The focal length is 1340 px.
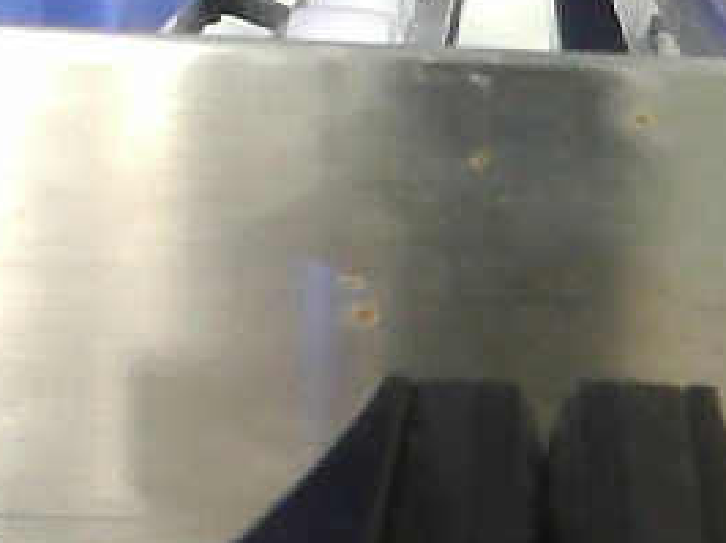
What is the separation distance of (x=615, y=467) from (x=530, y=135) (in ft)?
0.264

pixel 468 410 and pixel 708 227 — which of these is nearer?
pixel 468 410

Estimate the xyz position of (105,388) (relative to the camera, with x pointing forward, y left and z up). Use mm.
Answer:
(179, 33, -15)

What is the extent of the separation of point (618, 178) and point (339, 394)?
4.6 cm

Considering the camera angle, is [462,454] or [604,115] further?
[604,115]

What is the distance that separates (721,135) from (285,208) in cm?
5.6

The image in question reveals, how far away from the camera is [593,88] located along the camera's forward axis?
6.49 inches

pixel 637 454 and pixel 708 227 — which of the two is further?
pixel 708 227

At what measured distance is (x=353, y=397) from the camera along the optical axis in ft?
0.582

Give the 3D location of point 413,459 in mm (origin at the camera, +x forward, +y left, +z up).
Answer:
(97, -4, -13)

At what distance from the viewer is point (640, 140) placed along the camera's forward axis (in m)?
0.167

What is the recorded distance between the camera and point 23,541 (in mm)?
195

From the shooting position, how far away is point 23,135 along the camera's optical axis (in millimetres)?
172

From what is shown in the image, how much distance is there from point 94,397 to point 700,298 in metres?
0.079

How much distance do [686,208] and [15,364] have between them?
8.6 centimetres

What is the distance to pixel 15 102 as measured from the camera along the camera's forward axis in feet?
0.563

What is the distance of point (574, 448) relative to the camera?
0.095 m

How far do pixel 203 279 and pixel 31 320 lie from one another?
0.82 inches

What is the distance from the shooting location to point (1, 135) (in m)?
0.172

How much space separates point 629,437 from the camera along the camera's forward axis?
0.316 ft

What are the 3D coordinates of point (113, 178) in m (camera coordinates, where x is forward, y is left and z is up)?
(0.172, 0.031, 0.012)
